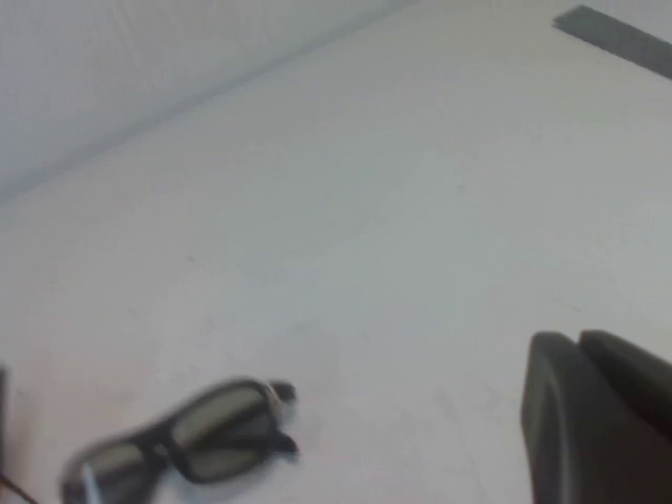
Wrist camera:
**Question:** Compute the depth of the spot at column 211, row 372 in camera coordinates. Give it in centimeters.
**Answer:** 43.3cm

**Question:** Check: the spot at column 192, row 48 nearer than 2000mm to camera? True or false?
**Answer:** True

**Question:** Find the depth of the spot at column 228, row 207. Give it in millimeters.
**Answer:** 607mm

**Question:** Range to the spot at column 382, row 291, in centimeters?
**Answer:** 42.2cm

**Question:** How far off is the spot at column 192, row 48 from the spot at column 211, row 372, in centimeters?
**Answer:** 41.3cm

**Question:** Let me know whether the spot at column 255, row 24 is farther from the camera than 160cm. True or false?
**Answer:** False

